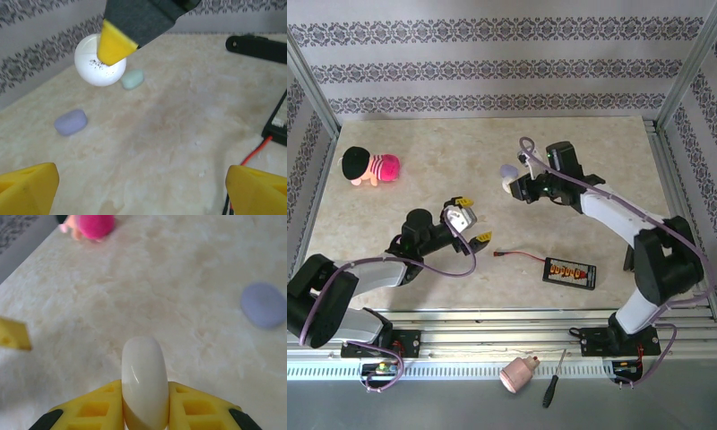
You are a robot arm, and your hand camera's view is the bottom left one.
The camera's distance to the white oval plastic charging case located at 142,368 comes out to three inches.
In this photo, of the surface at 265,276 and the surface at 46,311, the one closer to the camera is the surface at 265,276.
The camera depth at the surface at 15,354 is fifteen inches.
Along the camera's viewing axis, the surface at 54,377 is twelve inches out.
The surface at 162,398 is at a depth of three inches.
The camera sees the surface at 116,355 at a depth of eleven inches.
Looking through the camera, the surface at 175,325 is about ten inches away.
